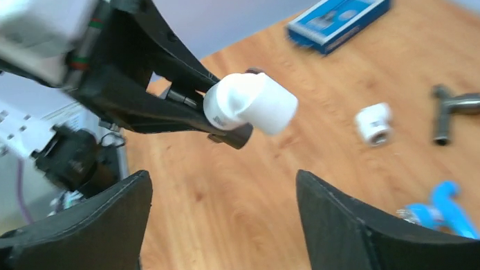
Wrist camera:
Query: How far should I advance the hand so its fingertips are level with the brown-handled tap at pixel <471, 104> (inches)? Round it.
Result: About 9 inches
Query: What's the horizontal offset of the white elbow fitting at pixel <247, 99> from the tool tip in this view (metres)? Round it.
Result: Right: 0.02 metres
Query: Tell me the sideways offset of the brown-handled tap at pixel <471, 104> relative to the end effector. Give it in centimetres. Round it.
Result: Right: 35 centimetres
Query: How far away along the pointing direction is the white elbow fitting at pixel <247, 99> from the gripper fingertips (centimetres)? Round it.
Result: About 6 centimetres
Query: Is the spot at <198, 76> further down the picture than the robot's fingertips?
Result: No
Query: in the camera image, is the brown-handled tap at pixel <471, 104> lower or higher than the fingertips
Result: Higher
